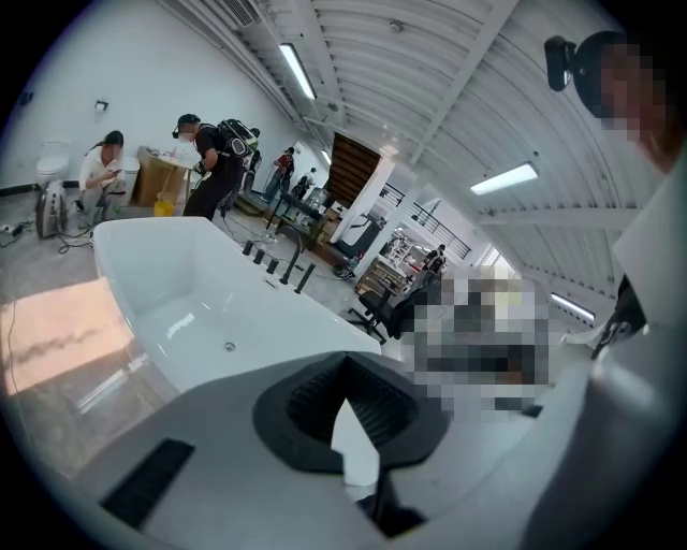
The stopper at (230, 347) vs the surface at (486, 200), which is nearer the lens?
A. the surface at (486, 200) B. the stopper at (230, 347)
B

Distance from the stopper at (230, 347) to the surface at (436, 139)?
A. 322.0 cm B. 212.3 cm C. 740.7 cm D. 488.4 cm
A

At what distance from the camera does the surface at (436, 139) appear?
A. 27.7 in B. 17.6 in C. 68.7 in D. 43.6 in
C

